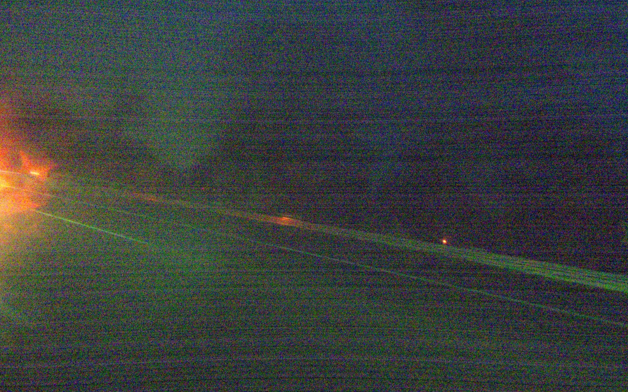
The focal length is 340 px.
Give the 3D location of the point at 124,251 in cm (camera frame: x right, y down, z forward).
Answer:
(-392, 111, 690)

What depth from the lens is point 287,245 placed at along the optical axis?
11.1m

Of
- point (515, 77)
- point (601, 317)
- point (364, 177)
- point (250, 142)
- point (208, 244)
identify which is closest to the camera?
point (515, 77)

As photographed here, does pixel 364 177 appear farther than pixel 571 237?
No

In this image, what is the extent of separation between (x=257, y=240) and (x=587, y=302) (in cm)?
939

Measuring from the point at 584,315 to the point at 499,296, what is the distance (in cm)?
153

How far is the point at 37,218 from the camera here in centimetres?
980

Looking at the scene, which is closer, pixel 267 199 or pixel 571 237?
pixel 267 199

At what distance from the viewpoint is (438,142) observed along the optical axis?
16.2m

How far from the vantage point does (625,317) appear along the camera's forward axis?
7.04 m

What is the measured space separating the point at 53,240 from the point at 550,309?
10.6 m

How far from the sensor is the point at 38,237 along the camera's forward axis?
709 cm

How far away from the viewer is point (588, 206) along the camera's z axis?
33525mm

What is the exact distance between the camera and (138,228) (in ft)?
34.5

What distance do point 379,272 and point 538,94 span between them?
798cm

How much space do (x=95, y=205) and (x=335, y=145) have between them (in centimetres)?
1819

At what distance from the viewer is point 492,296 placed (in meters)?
7.43

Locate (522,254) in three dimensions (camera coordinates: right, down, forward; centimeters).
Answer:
(648, 175, 1053)

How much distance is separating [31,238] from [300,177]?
23.3 meters

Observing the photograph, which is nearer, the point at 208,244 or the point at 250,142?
the point at 208,244

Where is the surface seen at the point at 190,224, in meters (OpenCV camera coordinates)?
(-4.99, 1.10, 13.47)

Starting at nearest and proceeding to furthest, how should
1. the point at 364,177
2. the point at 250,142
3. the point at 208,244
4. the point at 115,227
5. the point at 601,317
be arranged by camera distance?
the point at 601,317 → the point at 208,244 → the point at 115,227 → the point at 250,142 → the point at 364,177

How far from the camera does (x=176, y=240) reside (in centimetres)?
901
